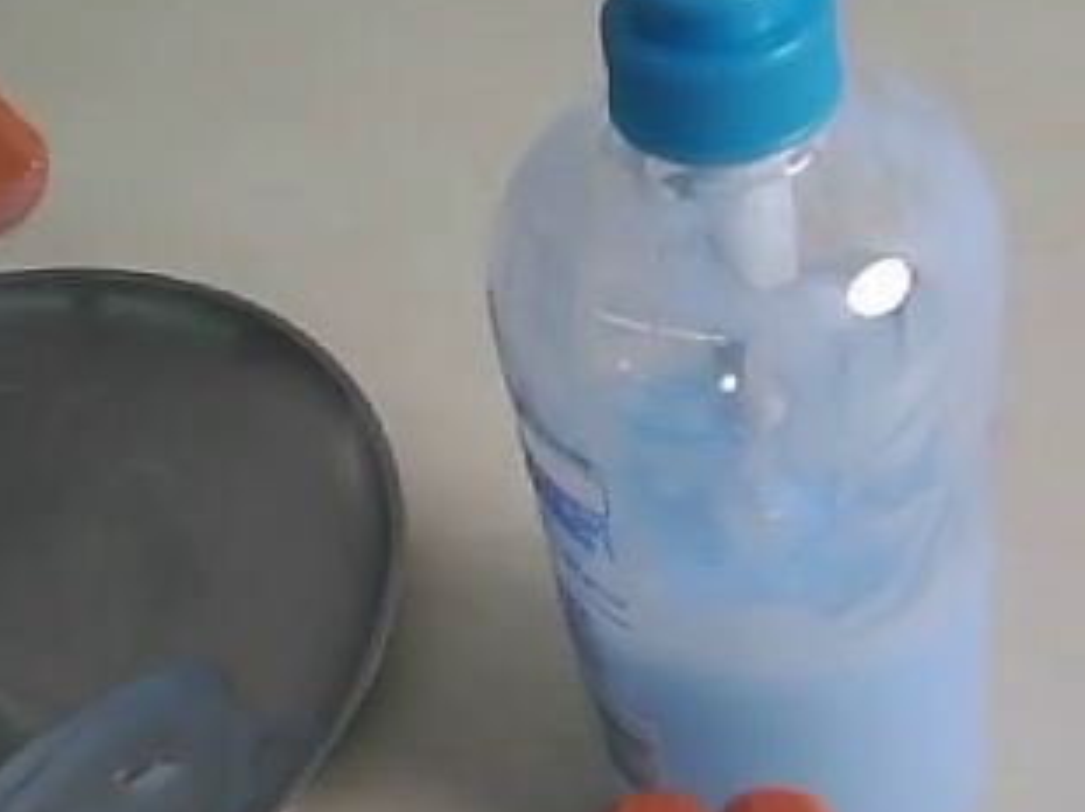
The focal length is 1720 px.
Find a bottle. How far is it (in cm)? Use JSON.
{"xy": [771, 481], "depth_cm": 27.1}
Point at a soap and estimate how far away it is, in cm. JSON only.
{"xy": [120, 796], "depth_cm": 42.5}
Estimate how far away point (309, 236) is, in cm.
56.2
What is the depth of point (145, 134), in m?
0.61
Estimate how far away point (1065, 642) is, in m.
0.43
